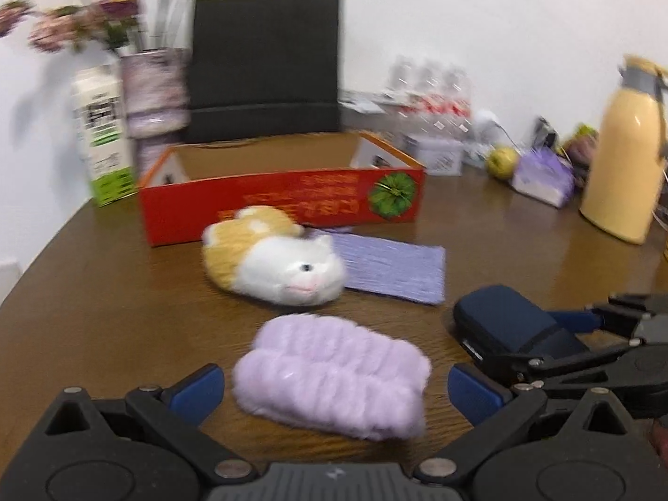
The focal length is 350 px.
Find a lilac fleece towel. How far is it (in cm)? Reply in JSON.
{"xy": [310, 370], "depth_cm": 16.3}
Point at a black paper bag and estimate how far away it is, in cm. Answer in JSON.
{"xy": [263, 61], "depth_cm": 46.9}
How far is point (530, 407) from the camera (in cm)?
8.0
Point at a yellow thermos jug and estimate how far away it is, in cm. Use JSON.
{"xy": [620, 195], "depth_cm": 40.7}
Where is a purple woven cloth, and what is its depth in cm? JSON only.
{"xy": [383, 267], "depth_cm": 32.1}
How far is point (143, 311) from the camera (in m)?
0.262
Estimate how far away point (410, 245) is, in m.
0.357
